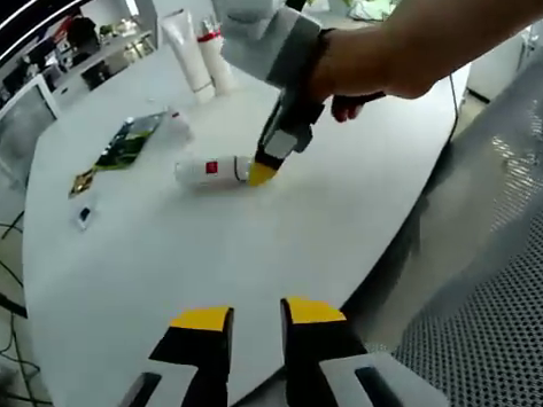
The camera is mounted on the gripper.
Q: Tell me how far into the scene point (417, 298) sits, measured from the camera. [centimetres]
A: 17.7 cm
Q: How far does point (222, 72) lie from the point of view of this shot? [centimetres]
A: 40.9 cm
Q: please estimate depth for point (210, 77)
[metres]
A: 0.413 m
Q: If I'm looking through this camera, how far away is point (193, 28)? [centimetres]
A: 32.8 cm
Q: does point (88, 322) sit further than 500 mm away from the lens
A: no
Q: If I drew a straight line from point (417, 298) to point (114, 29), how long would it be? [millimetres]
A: 5853 mm
